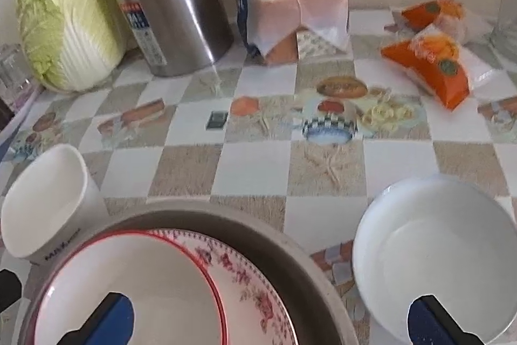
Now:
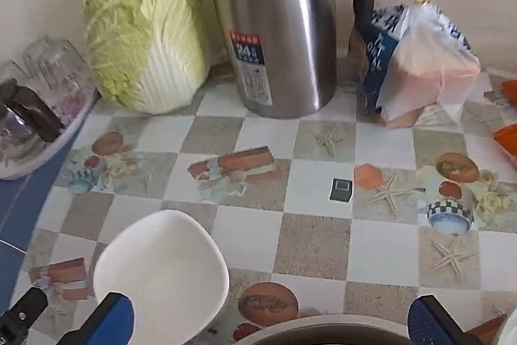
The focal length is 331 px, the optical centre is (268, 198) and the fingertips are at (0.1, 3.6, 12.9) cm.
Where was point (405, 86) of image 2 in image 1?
[263, 15]
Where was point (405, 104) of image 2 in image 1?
[271, 34]
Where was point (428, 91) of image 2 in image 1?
[288, 15]
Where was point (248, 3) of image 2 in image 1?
out of view
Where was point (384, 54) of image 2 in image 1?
out of view
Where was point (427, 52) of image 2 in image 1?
out of view
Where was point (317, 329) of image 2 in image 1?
[144, 217]
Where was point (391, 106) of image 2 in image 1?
[259, 39]
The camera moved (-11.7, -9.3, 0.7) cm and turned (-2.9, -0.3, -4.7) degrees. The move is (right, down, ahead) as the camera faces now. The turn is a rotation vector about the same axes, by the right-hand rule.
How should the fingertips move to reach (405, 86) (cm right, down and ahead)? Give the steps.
In image 1: (263, 15)
Lens distortion: too large to triangulate
Estimated depth ≈ 28.0 cm
Right of the camera ≈ 12.9 cm
Down from the camera ≈ -10.5 cm
From the fingertips = (right, down, depth) - fingertips = (12.9, -10.5, 28.0) - (0.1, 3.6, 12.9) = (12.8, -14.1, 15.1) cm
Between the fingers? no
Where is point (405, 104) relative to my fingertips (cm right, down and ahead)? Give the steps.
In image 1: (271, 34)
Lens distortion: too large to triangulate
Estimated depth ≈ 30.3 cm
Right of the camera ≈ 13.8 cm
Down from the camera ≈ -9.4 cm
From the fingertips = (right, down, depth) - fingertips = (13.8, -9.4, 30.3) - (0.1, 3.6, 12.9) = (13.7, -13.0, 17.4) cm
Between the fingers? no
